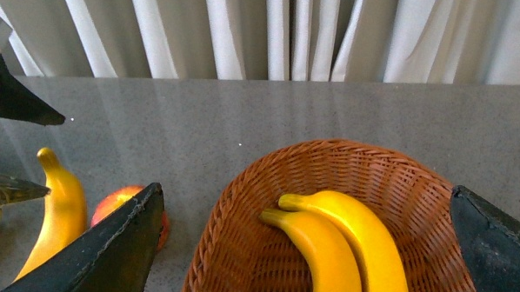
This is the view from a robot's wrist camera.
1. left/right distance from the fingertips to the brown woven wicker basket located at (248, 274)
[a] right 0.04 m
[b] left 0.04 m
[b]
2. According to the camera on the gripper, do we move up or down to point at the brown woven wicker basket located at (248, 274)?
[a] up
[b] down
[b]
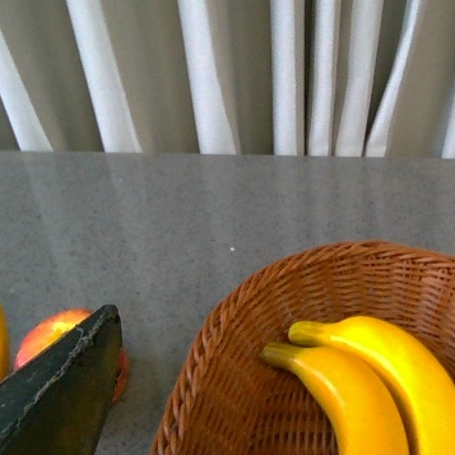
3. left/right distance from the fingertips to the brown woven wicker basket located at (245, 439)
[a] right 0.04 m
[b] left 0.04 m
[b]
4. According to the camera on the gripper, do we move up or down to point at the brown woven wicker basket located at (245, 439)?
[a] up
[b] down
[b]
